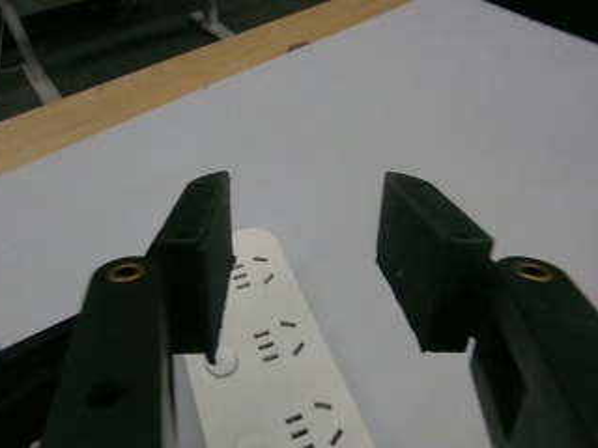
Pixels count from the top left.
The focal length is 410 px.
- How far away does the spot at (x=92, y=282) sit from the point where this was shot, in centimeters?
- 7.0cm
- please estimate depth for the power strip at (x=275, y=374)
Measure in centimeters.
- 19.0cm
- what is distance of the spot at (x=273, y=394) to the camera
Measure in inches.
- 7.2in
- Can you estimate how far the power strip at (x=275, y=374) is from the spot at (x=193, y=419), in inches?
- 2.0in
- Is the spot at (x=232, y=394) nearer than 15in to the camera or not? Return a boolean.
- true
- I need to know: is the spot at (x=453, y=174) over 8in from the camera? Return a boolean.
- true
